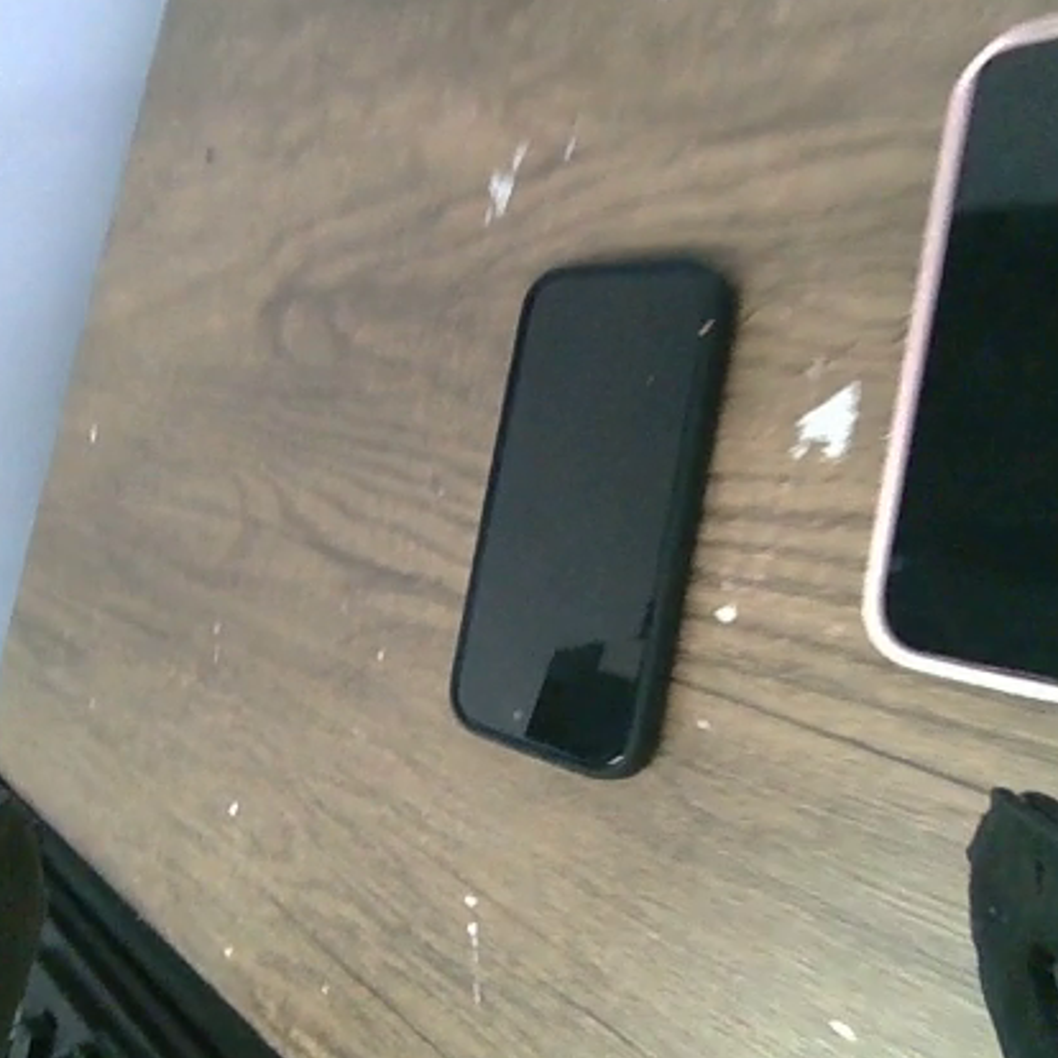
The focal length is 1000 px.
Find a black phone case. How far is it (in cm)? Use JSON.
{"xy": [716, 290], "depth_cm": 28.1}
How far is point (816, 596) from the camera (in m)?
0.254
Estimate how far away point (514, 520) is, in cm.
32.2
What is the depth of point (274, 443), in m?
0.440
